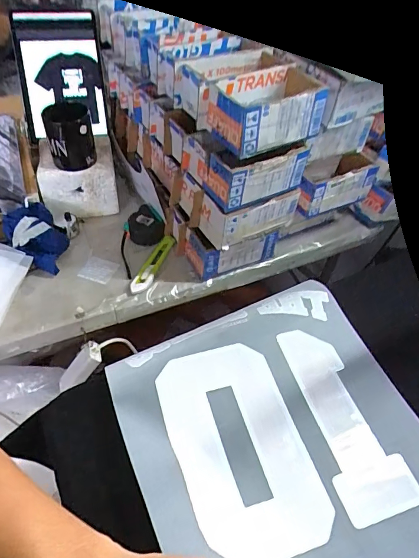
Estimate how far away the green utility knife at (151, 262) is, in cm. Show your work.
Edges: (172, 236), (132, 294)
Actual size parallel to the image plane ≈ 13.0 cm
Size in pixels = √((172 − 132)² + (294 − 236)²) = 70 px
Focal length ≈ 400 px
Depth = focal length × actual size ÷ size in pixels = 400 × 13.0 ÷ 70 = 74.3 cm
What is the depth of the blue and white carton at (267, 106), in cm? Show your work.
Edges: (206, 127), (328, 92)
Actual size parallel to the image plane ≈ 18.2 cm
Size in pixels = √((328 − 206)² + (127 − 92)²) = 127 px
Depth = focal length × actual size ÷ size in pixels = 400 × 18.2 ÷ 127 = 57.3 cm
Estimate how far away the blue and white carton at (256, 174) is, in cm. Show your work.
Edges: (203, 184), (302, 176)
Actual size parallel to the image plane ≈ 15.6 cm
Size in pixels = √((302 − 203)² + (184 − 176)²) = 99 px
Depth = focal length × actual size ÷ size in pixels = 400 × 15.6 ÷ 99 = 63.0 cm
